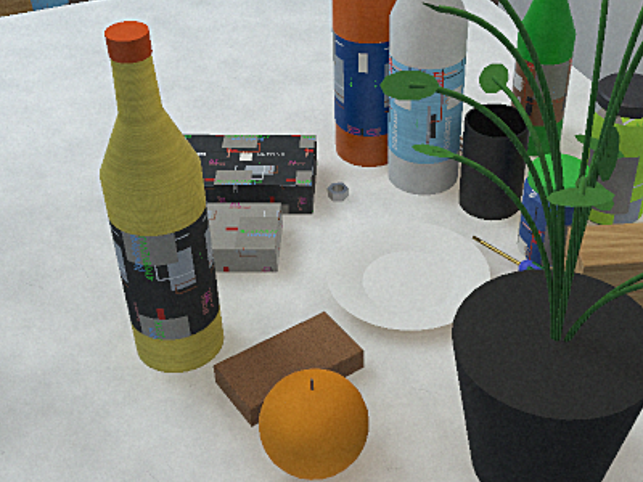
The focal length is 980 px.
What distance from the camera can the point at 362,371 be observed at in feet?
2.751

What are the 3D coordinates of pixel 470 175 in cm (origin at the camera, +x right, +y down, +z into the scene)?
(14.8, -6.5, 97.3)

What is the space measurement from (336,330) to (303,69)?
0.491 m

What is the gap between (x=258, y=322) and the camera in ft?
2.921

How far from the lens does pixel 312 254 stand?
961 millimetres

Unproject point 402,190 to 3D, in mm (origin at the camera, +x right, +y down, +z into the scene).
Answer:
(86, -54, 1036)

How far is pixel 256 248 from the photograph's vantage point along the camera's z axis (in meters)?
0.925

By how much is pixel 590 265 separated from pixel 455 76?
249 millimetres

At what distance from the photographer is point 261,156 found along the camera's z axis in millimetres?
1025

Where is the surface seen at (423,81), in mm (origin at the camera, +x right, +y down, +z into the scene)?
(59, -93, 566)

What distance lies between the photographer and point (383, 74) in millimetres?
1001

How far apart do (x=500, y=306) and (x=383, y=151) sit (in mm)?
391

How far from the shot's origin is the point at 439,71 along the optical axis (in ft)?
3.072

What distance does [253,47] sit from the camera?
128.8cm

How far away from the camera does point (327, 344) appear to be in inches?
32.84
